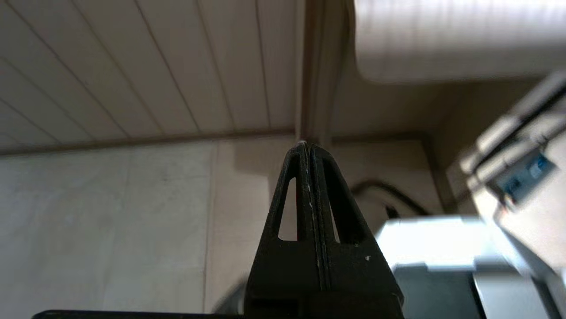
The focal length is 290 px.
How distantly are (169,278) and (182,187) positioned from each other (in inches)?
16.19

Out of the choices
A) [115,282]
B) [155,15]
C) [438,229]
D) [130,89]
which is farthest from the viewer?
[115,282]

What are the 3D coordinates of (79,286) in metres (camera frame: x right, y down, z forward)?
(-0.901, 0.548, 1.250)

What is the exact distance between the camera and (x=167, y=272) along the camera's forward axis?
124.6 centimetres

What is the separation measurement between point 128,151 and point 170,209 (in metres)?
0.406

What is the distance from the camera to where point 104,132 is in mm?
1389

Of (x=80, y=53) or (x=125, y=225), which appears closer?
(x=80, y=53)

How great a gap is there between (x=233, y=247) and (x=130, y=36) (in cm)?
89.2

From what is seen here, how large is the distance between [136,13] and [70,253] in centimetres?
112.8

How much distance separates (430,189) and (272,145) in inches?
28.65

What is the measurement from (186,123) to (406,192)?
100.2 centimetres

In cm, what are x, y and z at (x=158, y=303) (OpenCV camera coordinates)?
(-53.1, 59.7, 119.9)

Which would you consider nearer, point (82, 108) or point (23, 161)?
point (82, 108)

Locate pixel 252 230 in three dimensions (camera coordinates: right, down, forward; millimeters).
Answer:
(-143, 307, 1294)

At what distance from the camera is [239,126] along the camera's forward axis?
4.594 ft

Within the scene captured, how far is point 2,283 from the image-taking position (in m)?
1.275

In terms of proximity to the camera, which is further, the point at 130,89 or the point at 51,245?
the point at 51,245

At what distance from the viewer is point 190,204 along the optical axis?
53.34 inches

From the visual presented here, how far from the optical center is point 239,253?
126.0cm

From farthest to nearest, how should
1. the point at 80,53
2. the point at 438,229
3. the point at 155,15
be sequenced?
the point at 80,53 → the point at 155,15 → the point at 438,229

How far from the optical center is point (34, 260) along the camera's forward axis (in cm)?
130.7

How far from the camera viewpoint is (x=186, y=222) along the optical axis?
132.4 centimetres

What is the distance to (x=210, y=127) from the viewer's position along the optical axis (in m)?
1.397
